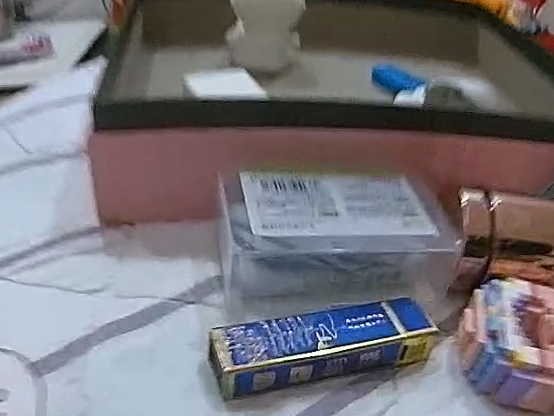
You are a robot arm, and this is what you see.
1. Moving the pink block toy horizontally to reach the blue box seen at x=323, y=345: right or left?
left
2. Robot gripper fingers open to 1 centimeter: is the blue box seen at x=323, y=345 narrow enough to fit between them?
No
